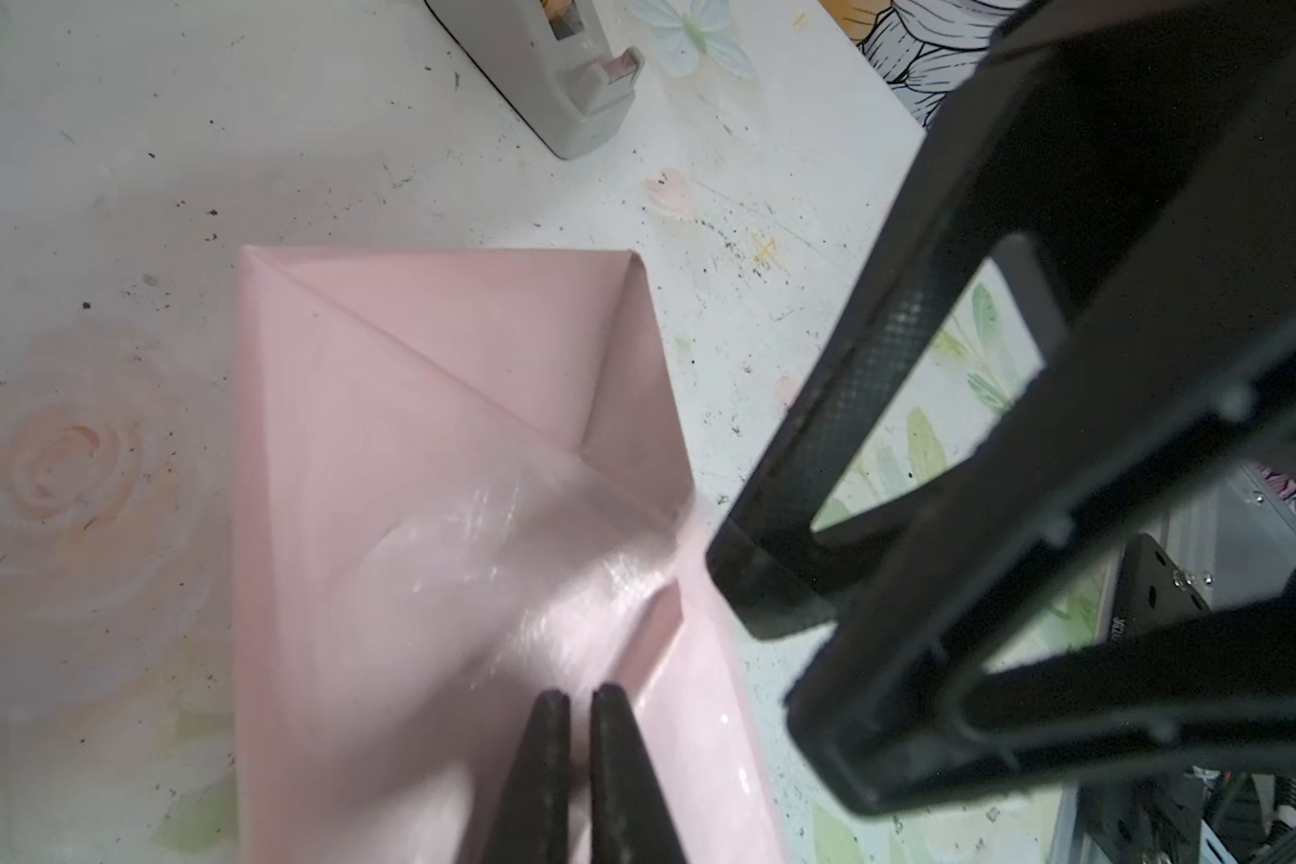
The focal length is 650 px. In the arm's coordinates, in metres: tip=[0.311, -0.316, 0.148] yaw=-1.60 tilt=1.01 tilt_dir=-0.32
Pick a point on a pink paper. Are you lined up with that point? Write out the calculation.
Pink paper: pixel (469, 548)
Going straight down, the gripper lands at: (399, 731)
Error right in the picture: about -0.018 m (measured parallel to the ground, though from here the point appears right of the landing spot)
Error up in the picture: about 0.023 m
Picture right, in the arm's axes = (cos(yaw), sin(yaw)) = (cos(-1.60), sin(-1.60)) = (-0.029, -1.000)
Picture up, in the arm's axes = (-sin(yaw), cos(yaw)) = (1.000, -0.029)
Move = error right * picture right + error up * picture up = -0.018 * (-0.029, -1.000) + 0.023 * (1.000, -0.029) = (0.024, 0.017) m
Goal = tip + move = (0.311, -0.316) + (0.024, 0.017) = (0.335, -0.299) m
Distance to move = sqrt(0.024^2 + 0.017^2) = 0.029 m
Lined up (within 0.02 m)? 0.029 >= 0.02, so no
